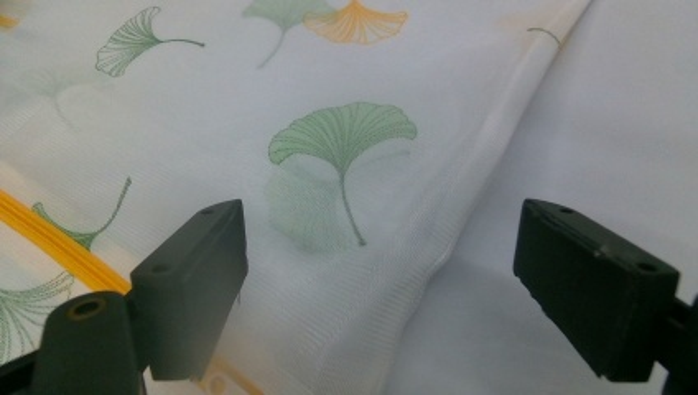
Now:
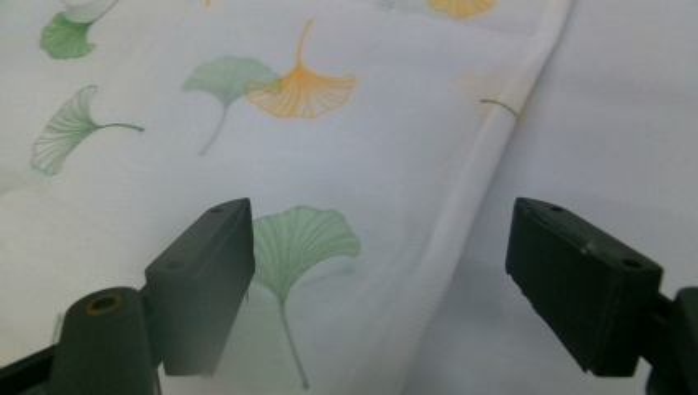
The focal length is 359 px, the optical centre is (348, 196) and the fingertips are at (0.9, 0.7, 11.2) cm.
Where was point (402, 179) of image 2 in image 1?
[454, 87]
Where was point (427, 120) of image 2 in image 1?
[476, 45]
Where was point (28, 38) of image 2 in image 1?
out of view
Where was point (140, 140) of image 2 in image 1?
[202, 53]
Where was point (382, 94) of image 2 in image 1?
[433, 27]
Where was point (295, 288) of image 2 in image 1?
[355, 166]
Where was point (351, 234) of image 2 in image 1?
[409, 122]
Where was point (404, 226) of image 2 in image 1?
[457, 119]
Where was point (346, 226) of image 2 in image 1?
[404, 116]
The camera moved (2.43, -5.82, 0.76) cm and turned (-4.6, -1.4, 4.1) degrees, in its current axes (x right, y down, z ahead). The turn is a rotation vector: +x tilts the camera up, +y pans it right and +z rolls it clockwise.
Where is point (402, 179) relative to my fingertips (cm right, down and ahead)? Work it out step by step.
Same point in image 1: (454, 87)
Lens distortion: small
Corrected for the turn = (454, 87) rotated by (4.6, 1.4, -4.1) degrees = (457, 46)
Shift in y = 46 − 179 = -133 px
Pixels from centre = 46 − 196 = -150 px
Depth = (focal length × move down − pixels from centre × move ahead) / shift = (359 × (-5.82) − (-150) × 0.76) / (-133) = (-2089.38 − (-114)) / (-133) = -1975.38 / (-133) = 14.9 cm
Right of the camera = (x − centre x) × depth / focal length = (402 − 348) × 14.9 / 359 = 2.2 cm
Down from the camera = (y − centre y) × depth / focal length = (179 − 196) × 14.9 / 359 = -0.7 cm
Offset = (right, down, depth) − fingertips = (2.2, -0.7, 14.9) − (0.9, 0.7, 11.2) = (1.3, -1.4, 3.7) cm
Between the fingers? no
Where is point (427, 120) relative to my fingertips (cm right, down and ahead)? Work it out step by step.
Same point in image 1: (476, 45)
Lens distortion: small
Corrected for the turn = (476, 45) rotated by (4.6, 1.4, -4.1) degrees = (479, -1)
Shift in y = -1 − 120 = -121 px
Pixels from centre = -1 − 196 = -197 px
Depth = (focal length × move down − pixels from centre × move ahead) / shift = (359 × (-5.82) − (-197) × 0.76) / (-121) = (-2089.38 − (-149.72)) / (-121) = -1939.66 / (-121) = 16.0 cm
Right of the camera = (x − centre x) × depth / focal length = (427 − 348) × 16.0 / 359 = 3.5 cm
Down from the camera = (y − centre y) × depth / focal length = (120 − 196) × 16.0 / 359 = -3.4 cm
Offset = (right, down, depth) − fingertips = (3.5, -3.4, 16.0) − (0.9, 0.7, 11.2) = (2.6, -4.1, 4.8) cm
Between the fingers? no
